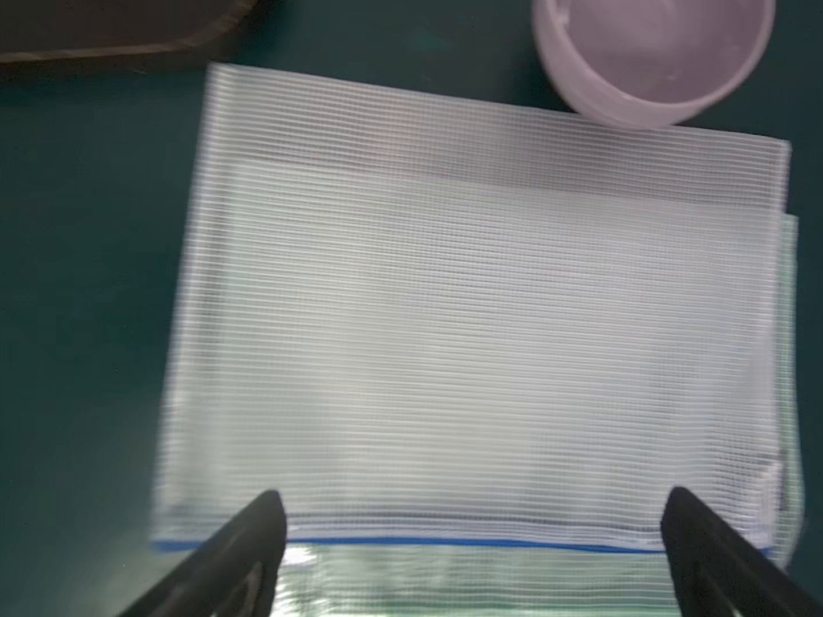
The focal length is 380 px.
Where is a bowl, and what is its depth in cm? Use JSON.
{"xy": [652, 38], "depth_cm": 23.8}
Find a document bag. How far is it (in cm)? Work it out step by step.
Position in the image: (473, 315)
Endpoints: (171, 339), (797, 424)
Size in the image = √((797 − 171)² + (424 − 339)²) = 632 px
Physical size ≈ 39.1 cm
Distance from the camera = focal length × physical size ÷ size in the image = 380 × 39.1 ÷ 632 = 23.5 cm
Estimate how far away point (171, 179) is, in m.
0.225
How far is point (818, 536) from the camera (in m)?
0.248
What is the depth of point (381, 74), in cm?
24.0
